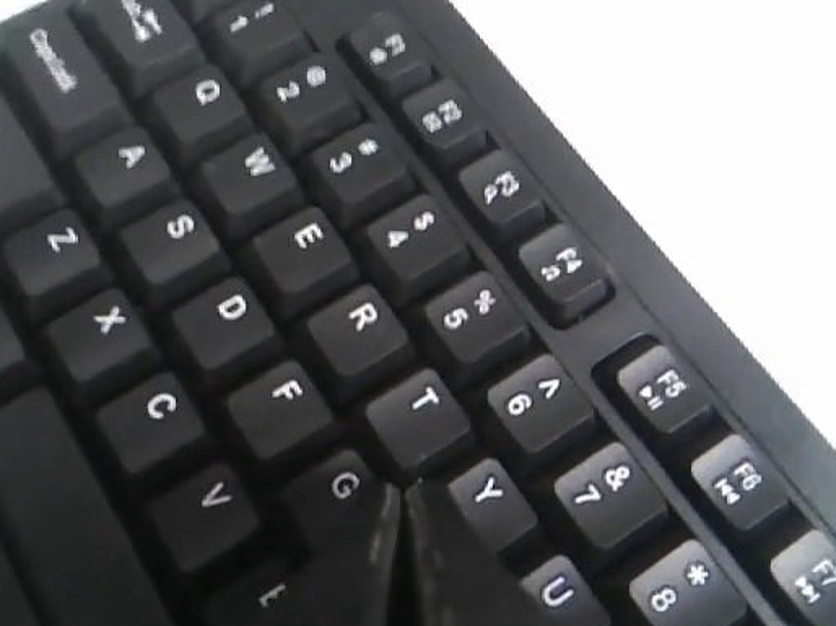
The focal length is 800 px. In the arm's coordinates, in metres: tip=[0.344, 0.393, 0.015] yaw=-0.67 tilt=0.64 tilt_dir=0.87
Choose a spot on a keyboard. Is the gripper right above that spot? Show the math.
Keyboard: pixel (223, 264)
Going straight down, the gripper lands at: (399, 583)
Error right in the image ~ -0.032 m
Error up in the image ~ 0.055 m
Image right, in the arm's axes = (cos(yaw), sin(yaw)) = (cos(-0.67), sin(-0.67)) = (0.784, -0.621)
Image up, in the arm's axes = (-sin(yaw), cos(yaw)) = (0.621, 0.784)
Move = error right * image right + error up * image up = -0.032 * (0.784, -0.621) + 0.055 * (0.621, 0.784) = (0.009, 0.063) m
Target = tip + move = (0.344, 0.393) + (0.009, 0.063) = (0.353, 0.456) m
Distance to move = sqrt(0.009**2 + 0.063**2) = 0.064 m
Lined up (within 0.02 m)? 0.064 >= 0.02, so no
